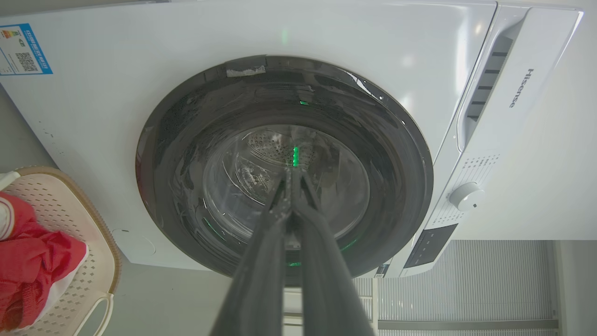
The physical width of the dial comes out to 60 millimeters.
